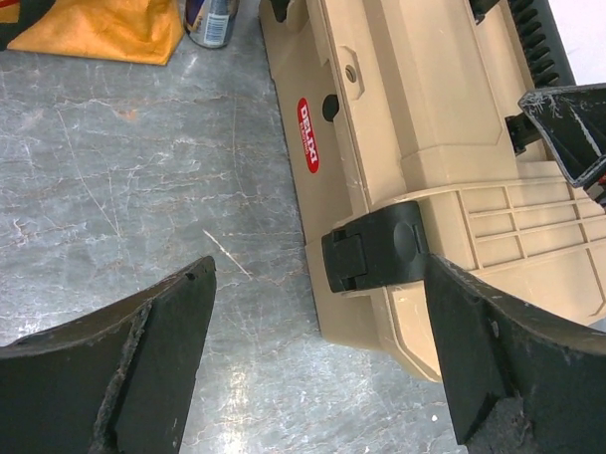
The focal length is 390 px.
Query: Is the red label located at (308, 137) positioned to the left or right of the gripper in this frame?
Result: left
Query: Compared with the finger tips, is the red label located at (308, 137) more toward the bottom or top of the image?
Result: top
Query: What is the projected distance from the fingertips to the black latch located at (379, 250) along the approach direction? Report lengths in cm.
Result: 6.4cm
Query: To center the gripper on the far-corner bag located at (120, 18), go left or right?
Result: left
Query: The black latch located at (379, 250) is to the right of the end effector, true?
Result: yes
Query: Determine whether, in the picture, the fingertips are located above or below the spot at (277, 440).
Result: above
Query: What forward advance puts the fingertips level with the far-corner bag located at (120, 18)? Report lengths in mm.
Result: 296mm
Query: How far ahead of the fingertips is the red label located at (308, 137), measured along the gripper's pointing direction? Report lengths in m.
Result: 0.213m
